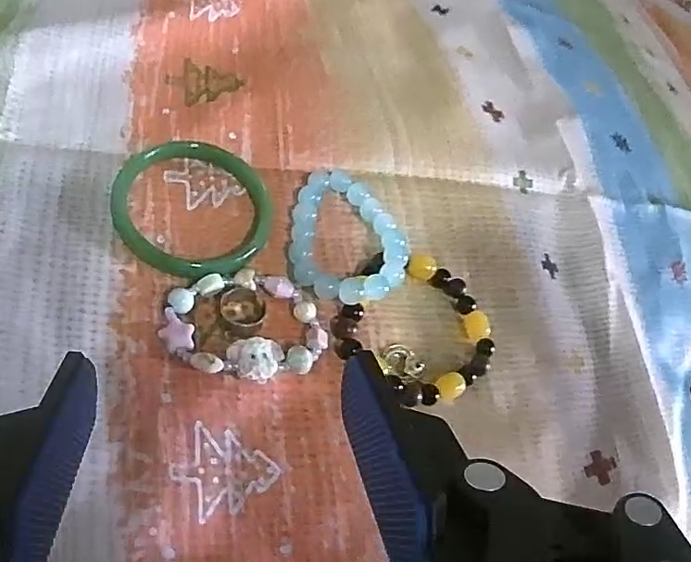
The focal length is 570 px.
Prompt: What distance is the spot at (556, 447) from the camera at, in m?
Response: 0.265 meters

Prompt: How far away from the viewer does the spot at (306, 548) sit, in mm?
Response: 201 millimeters

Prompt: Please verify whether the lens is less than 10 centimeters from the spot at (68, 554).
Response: No

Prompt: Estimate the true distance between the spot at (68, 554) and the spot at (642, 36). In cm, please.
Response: 74.3 centimeters

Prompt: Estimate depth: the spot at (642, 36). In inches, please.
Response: 23.3 inches

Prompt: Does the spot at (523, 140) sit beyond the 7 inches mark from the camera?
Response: Yes

